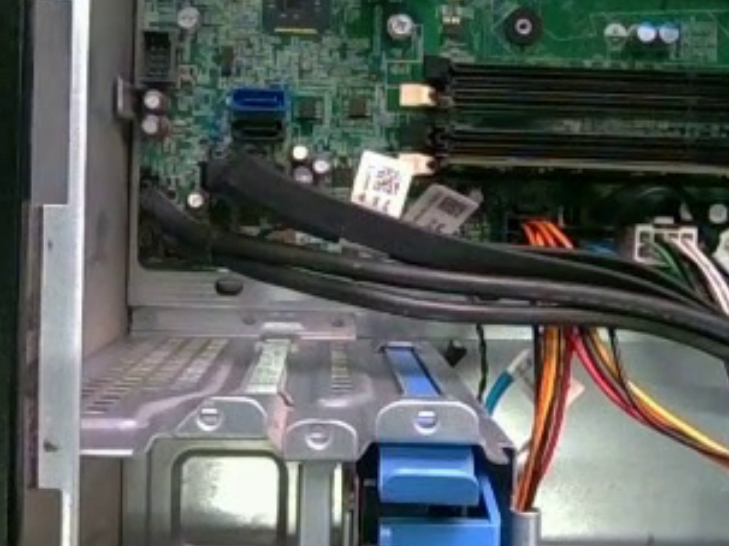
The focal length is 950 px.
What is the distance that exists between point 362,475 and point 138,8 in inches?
7.21

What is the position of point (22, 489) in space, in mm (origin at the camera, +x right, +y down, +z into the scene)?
(-52, 33, 146)

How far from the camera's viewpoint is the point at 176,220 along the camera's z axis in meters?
0.263

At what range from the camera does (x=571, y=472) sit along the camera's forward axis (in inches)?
12.71

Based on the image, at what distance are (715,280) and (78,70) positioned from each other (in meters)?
0.188

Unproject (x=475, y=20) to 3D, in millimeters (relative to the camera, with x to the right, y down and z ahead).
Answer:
(35, -80, 296)

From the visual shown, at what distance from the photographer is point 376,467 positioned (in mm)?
165

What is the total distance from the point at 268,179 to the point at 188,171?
2.66 inches

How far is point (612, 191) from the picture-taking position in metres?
0.291

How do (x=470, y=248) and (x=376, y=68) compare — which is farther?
(x=376, y=68)

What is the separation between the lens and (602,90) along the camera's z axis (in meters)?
0.292

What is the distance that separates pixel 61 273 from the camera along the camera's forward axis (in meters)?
0.147

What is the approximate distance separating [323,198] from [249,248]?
1.01 inches

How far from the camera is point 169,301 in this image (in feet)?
0.998

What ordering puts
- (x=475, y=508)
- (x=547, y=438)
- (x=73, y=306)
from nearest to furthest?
1. (x=73, y=306)
2. (x=475, y=508)
3. (x=547, y=438)

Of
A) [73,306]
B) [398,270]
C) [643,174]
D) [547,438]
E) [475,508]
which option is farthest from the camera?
[643,174]

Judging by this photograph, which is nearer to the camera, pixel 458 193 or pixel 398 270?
pixel 398 270

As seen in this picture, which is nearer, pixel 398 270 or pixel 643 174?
pixel 398 270

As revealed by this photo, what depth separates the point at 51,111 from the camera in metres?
0.144

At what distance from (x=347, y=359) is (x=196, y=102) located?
0.326 feet

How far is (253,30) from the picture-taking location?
0.961 ft

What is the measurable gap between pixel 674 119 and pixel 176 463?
7.63 inches

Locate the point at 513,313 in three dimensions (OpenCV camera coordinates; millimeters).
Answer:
(36, 10, 232)
